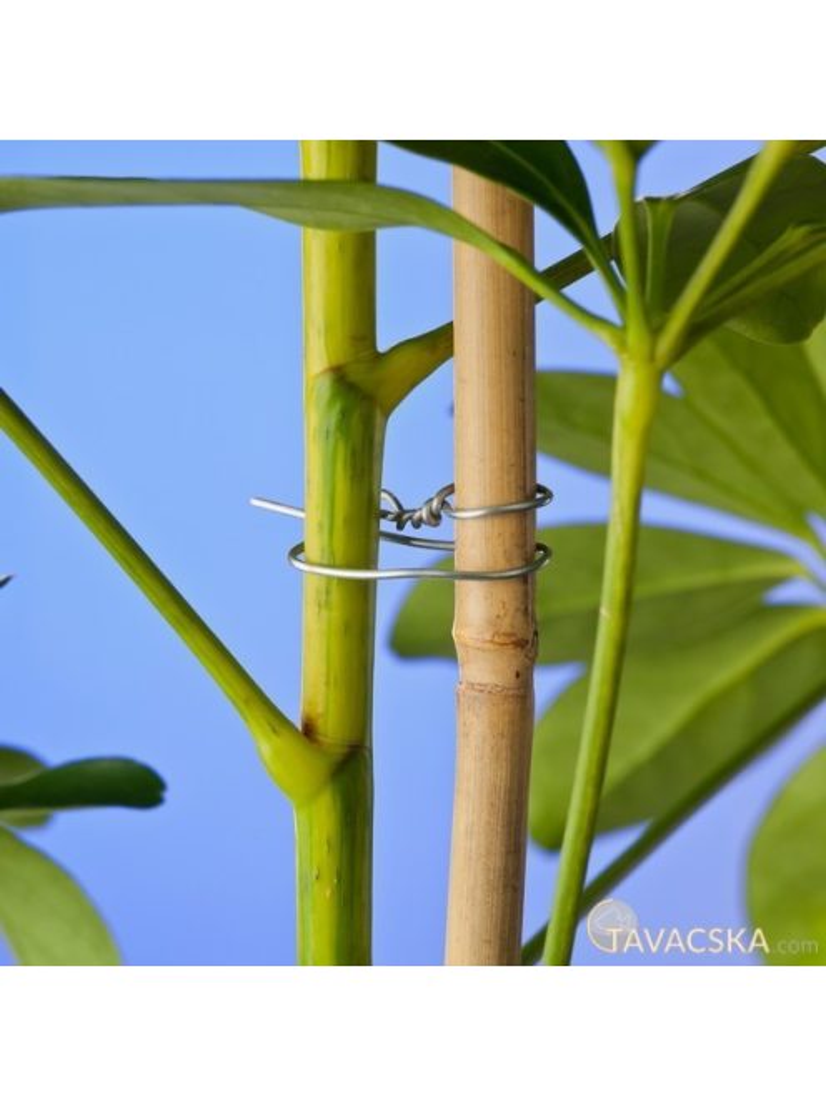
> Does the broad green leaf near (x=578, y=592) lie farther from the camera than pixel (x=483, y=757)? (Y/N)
Y
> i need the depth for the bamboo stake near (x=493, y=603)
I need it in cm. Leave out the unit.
27.5
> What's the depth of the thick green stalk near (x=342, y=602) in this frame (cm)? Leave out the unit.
27.4
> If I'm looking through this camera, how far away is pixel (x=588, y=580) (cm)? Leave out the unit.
34.3
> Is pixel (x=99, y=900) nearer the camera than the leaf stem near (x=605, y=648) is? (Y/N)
N
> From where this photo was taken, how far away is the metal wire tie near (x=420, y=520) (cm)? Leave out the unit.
29.2
